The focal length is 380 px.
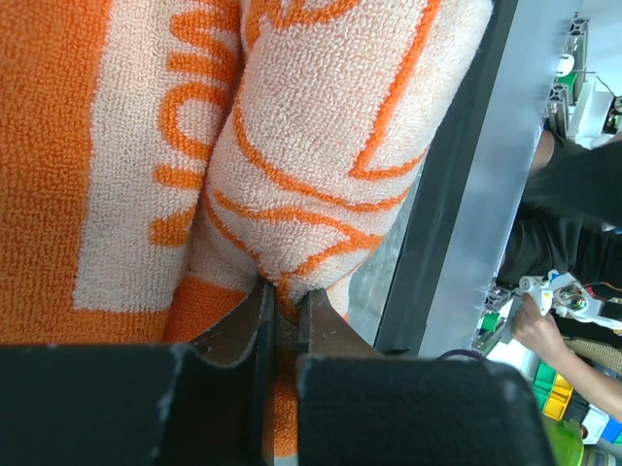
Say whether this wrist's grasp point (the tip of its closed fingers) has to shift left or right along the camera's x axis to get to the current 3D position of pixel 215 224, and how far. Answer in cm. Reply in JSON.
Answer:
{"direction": "left", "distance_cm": 2.5}

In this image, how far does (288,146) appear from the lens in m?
0.106

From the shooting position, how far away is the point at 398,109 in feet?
0.346

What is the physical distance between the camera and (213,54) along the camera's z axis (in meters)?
0.115

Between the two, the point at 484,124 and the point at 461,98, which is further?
the point at 484,124

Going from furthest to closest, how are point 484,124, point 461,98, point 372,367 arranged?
point 484,124 → point 461,98 → point 372,367

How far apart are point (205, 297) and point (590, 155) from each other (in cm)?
16.3

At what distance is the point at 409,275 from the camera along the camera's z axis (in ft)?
1.179

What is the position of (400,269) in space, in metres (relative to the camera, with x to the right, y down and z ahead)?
(0.082, 0.030, 0.342)

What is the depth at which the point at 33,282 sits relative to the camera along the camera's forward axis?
0.104 m

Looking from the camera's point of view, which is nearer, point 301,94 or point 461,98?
point 301,94

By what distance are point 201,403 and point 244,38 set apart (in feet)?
0.334

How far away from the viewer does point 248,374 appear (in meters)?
0.059

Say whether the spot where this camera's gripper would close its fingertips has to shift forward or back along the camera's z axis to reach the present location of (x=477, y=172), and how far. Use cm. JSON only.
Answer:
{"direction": "forward", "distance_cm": 29.8}

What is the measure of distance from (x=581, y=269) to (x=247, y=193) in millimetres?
1141

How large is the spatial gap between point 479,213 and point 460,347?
0.288 meters

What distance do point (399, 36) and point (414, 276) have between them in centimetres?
29.8

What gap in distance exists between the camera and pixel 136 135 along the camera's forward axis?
10.8cm

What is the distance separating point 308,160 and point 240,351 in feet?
0.186

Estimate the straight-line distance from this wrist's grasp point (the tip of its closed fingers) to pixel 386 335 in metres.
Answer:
0.237

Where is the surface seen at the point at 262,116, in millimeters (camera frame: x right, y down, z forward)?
(-13, -33, 106)

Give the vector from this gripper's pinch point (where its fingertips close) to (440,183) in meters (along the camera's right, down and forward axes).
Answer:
(0.130, -0.067, 0.209)

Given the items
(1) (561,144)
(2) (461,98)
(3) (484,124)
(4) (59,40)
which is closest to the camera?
(4) (59,40)

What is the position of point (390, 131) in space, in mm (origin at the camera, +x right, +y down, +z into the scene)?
(23, -29, 108)

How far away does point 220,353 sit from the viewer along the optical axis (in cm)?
7.3

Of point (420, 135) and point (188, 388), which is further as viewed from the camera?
point (420, 135)

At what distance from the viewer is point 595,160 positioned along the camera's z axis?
15.3 centimetres
